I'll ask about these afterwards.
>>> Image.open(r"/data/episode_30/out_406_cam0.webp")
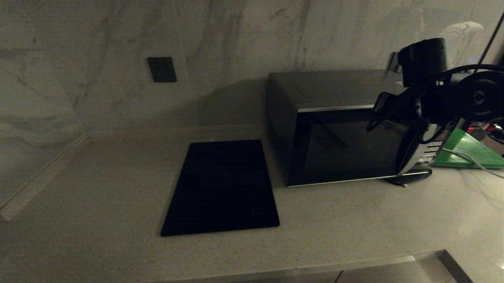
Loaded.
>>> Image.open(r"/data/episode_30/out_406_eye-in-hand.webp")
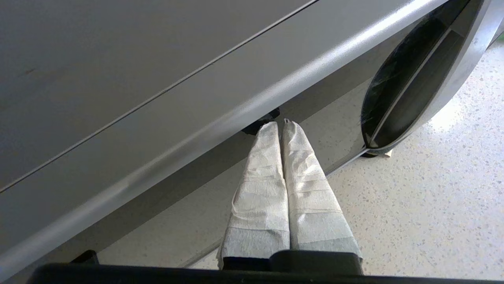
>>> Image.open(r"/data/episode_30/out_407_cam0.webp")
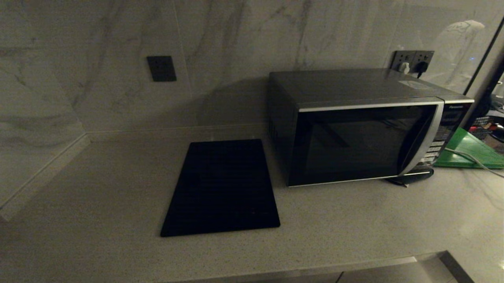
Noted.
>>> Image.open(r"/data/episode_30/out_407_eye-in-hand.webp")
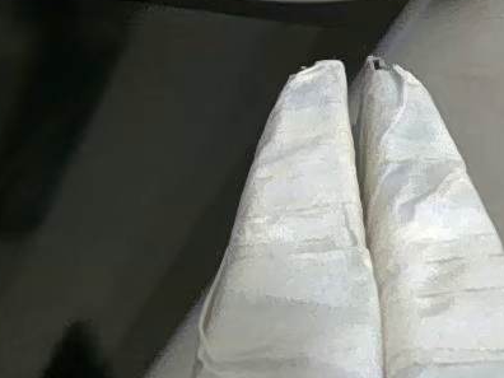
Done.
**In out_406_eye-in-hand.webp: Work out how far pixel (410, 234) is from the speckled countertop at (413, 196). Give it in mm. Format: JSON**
{"answer_mm": 48}

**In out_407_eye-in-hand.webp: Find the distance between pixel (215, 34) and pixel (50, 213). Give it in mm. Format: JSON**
{"answer_mm": 101}

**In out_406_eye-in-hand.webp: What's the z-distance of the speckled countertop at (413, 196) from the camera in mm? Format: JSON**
{"answer_mm": 333}

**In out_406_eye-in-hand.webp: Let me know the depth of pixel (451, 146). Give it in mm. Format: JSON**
{"answer_mm": 349}

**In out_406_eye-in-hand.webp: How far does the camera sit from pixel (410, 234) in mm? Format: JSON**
{"answer_mm": 317}

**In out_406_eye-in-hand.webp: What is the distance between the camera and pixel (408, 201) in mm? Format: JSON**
{"answer_mm": 332}

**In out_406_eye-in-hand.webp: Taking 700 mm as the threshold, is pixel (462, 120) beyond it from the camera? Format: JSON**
{"answer": false}

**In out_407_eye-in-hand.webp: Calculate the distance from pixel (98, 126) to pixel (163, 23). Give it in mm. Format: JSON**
{"answer_mm": 49}

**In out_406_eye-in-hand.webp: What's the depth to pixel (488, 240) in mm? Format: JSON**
{"answer_mm": 301}

